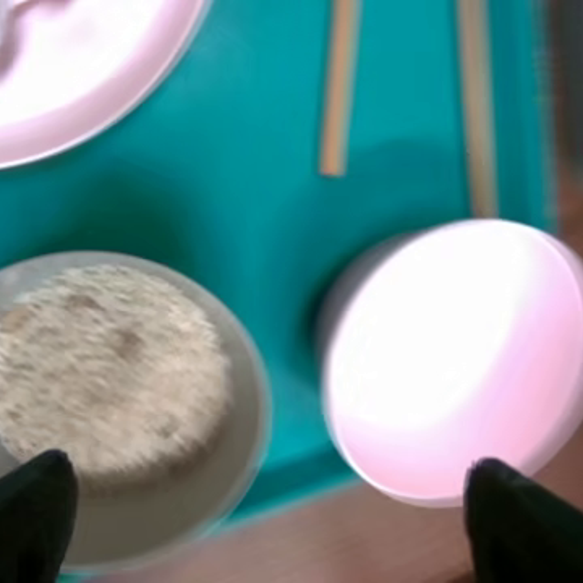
**Question:** The chopstick @ [334, 162] sits on which side of the fingers, left or right?
A: left B: right
**Answer:** B

**Question:** How deep is the chopstick @ [334, 162] relative to the fingertips, in the gripper's pointing direction?
A: 31.1 cm B: 14.9 cm
**Answer:** B

**Question:** Which way in the onboard image, up or down, gets the tool pointing at the chopstick @ [334, 162]?
A: down B: up
**Answer:** B

